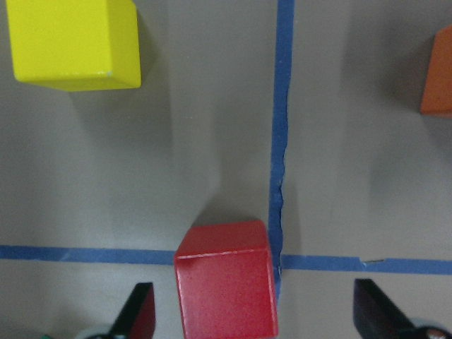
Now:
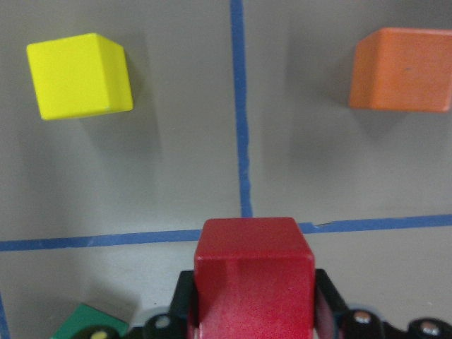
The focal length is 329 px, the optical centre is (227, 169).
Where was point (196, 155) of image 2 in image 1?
[216, 155]
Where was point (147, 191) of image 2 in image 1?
[147, 195]
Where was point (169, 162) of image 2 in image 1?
[180, 161]
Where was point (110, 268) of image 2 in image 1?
[87, 293]
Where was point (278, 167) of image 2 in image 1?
[321, 181]
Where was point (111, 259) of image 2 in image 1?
[91, 281]
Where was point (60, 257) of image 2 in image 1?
[24, 271]
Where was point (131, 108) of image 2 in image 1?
[137, 85]
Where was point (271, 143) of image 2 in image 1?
[315, 149]
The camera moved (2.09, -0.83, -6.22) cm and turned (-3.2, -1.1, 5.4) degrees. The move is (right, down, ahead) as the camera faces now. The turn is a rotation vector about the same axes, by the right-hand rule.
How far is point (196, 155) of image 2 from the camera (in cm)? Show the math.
In image 1: (216, 155)
Lens distortion: small
With the camera's turn undone = (216, 155) rotated by (3.2, 1.1, -5.4) degrees = (220, 137)
Shift in x = 220 - 196 = 24 px
Pixels from centre = 220 - 227 = -7 px
Depth = (focal length * move right - pixels from centre * move ahead) / shift = (329 * 2.09 - (-7) * (-6.22)) / 24 = (687.61 - 43.54) / 24 = 644.07 / 24 = 26.8 cm
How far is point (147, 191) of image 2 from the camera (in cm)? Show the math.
In image 1: (147, 195)
Lens distortion: small
With the camera's turn undone = (147, 195) rotated by (3.2, 1.1, -5.4) degrees = (156, 184)
Shift in x = 156 - 147 = 9 px, too small to triangulate
Depth by eye ≈ 27.6 cm
